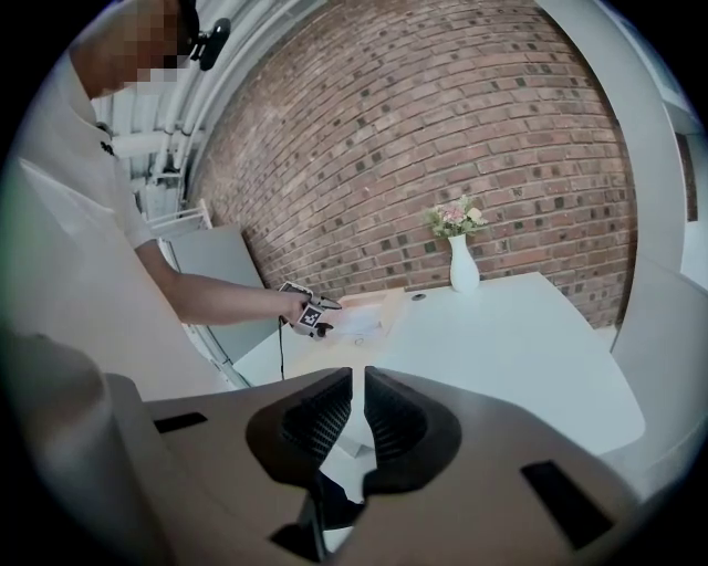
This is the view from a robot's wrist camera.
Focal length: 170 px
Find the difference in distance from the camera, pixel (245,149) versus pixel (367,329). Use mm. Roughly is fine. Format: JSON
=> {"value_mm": 337}
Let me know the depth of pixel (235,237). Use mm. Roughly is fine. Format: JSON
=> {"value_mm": 1182}
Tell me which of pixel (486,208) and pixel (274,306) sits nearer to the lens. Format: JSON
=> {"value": "pixel (274,306)"}
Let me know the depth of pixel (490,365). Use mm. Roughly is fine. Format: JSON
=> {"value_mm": 294}
